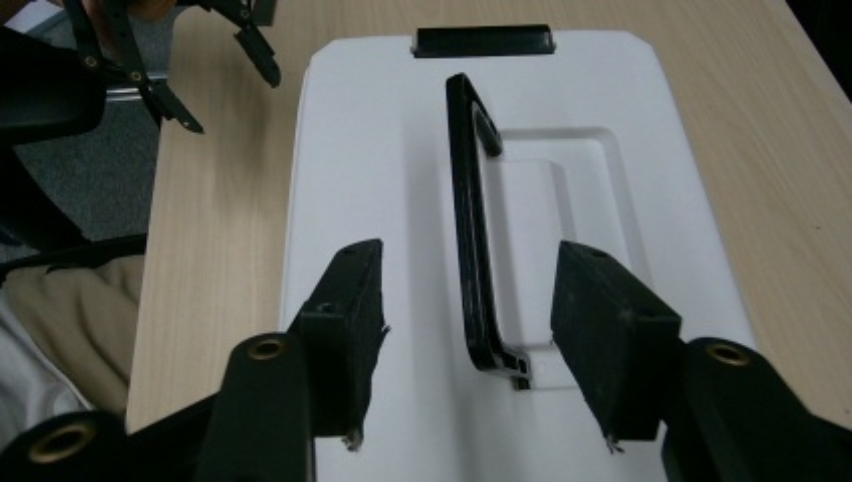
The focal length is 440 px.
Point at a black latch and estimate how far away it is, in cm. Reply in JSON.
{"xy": [483, 41], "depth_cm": 22.0}
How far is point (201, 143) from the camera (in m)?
0.366
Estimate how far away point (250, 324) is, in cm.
30.8
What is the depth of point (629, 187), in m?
0.186
